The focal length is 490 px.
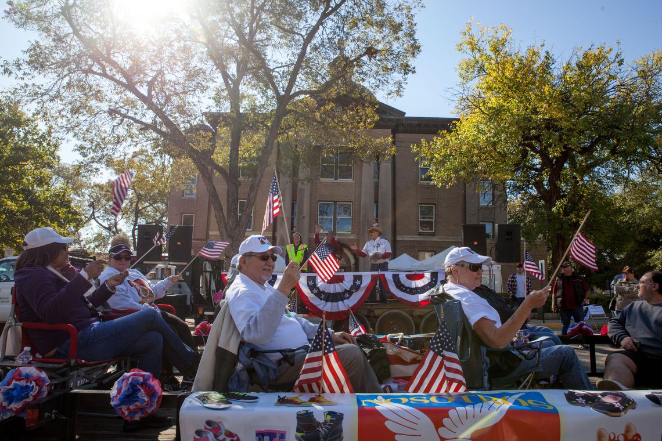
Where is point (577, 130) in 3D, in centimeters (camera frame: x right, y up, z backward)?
(1097, 399, -2194)

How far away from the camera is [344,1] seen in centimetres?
1759

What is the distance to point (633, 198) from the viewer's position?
38.5m

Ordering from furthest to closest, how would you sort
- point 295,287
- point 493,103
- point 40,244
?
point 493,103, point 295,287, point 40,244

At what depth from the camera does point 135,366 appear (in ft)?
17.4

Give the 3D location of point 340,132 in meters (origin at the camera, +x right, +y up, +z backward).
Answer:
(0.36, 3.47, -19.47)

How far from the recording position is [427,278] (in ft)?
38.2

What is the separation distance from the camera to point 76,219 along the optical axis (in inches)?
1164

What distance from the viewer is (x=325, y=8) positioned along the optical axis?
1736cm

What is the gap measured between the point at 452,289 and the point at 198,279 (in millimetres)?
13057

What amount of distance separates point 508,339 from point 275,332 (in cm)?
166

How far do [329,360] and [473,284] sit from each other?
148 centimetres

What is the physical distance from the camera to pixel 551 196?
24359 mm

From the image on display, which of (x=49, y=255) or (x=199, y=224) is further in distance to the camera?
(x=199, y=224)

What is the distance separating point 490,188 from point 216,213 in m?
16.7

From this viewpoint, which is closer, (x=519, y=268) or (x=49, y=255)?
(x=49, y=255)

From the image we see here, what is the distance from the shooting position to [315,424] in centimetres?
265

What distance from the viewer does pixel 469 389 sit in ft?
11.8

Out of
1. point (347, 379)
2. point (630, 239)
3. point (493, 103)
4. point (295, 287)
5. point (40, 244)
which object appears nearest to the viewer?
point (347, 379)

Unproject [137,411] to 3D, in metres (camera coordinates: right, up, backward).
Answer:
(-1.20, -1.19, -3.06)

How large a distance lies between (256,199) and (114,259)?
27893mm

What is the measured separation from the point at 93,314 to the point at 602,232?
2424cm
